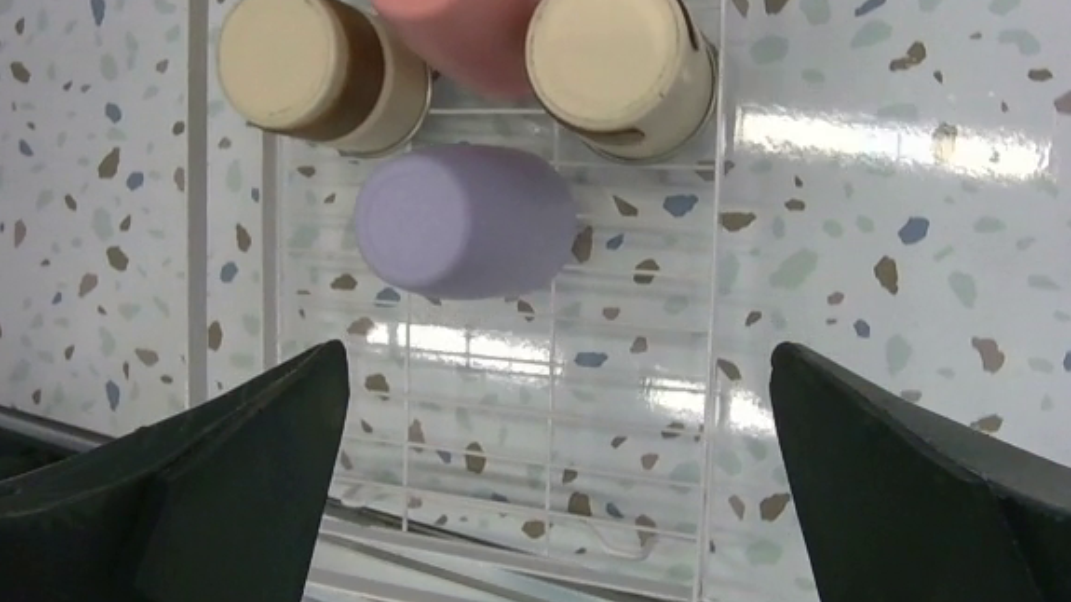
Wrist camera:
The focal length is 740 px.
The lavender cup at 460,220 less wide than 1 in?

nope

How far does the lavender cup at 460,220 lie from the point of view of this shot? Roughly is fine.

28 cm from the camera.

